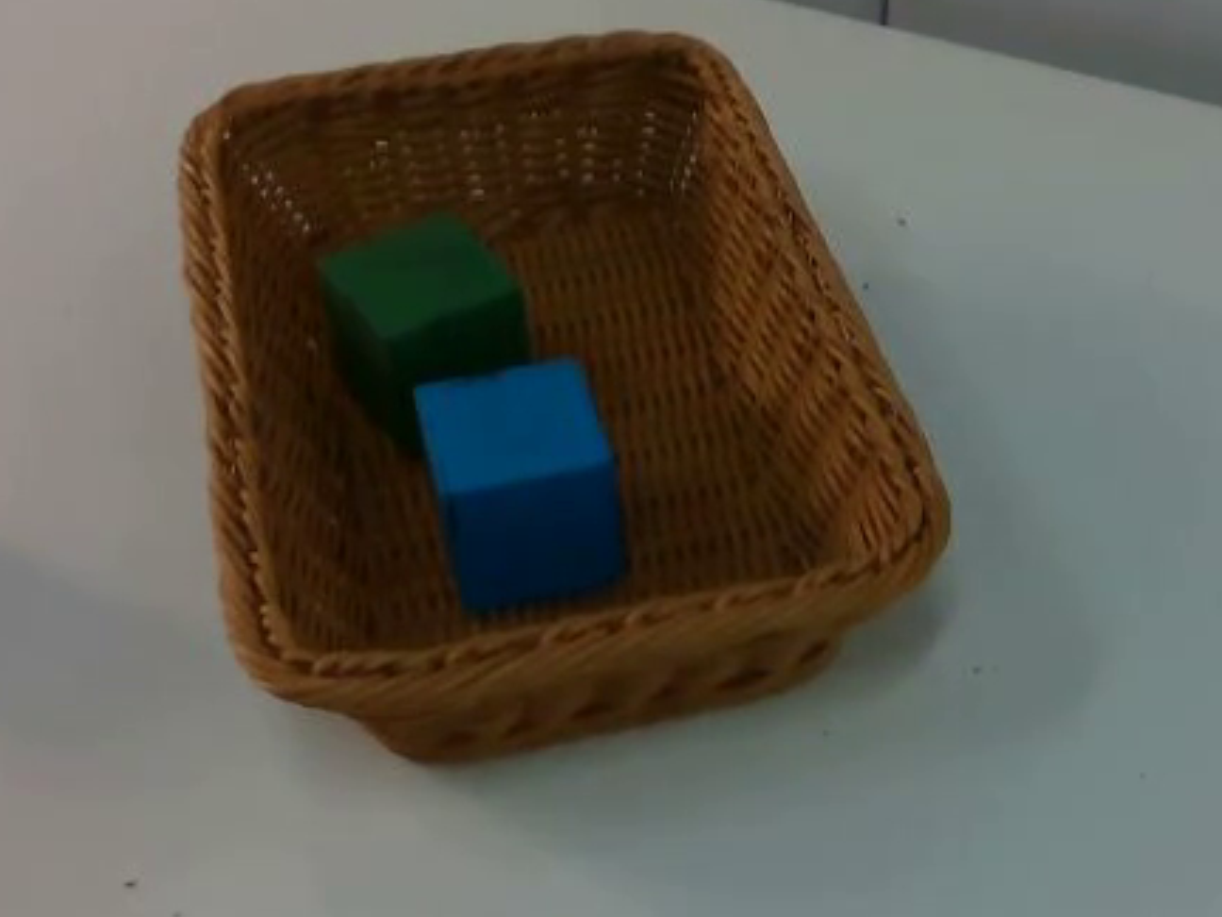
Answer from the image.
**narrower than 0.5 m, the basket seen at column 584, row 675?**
Yes

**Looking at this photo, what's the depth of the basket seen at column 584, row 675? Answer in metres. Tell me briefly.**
0.453 m from the camera.

